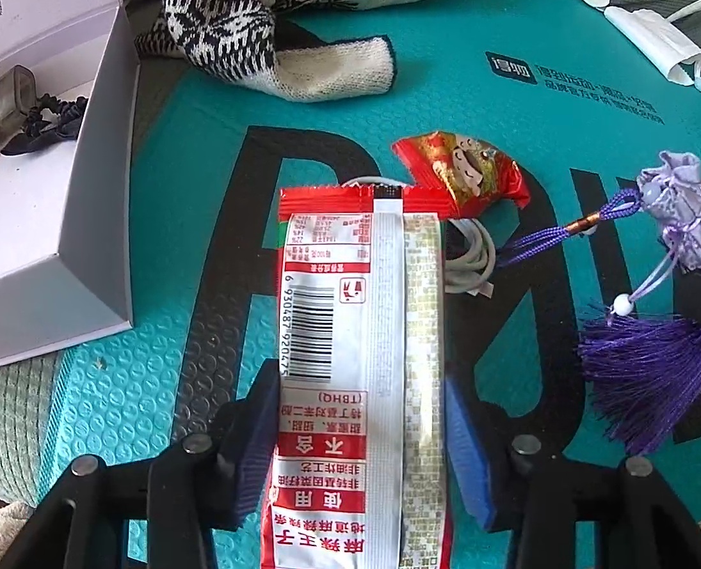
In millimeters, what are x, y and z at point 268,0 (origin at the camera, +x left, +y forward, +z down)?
(64, 235, -211)

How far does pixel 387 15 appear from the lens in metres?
0.285

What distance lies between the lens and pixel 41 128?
194 mm

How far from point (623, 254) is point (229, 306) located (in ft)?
0.715

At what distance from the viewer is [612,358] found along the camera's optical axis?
0.499ft

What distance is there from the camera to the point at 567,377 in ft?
0.527

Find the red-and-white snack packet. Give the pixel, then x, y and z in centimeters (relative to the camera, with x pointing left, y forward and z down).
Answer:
[362, 361], at (-0.4, 11.6, 2.3)

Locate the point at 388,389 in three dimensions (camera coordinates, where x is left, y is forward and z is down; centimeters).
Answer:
(-1.1, 11.3, 3.1)

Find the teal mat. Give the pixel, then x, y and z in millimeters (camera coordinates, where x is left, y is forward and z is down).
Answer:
(497, 105), at (-101, 238, -123)

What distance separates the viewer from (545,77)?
0.873ft

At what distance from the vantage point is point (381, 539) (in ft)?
0.326

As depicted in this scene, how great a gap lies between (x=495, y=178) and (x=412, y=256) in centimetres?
8.3

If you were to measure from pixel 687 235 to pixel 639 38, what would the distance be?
0.460 meters

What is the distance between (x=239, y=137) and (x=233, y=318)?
0.362 ft

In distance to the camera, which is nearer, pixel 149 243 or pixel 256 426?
pixel 256 426

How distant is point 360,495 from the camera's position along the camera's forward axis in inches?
4.10

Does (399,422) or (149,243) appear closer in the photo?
(399,422)

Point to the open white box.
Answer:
(16, 240)

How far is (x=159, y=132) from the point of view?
0.210 m

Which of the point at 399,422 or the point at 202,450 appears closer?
the point at 202,450
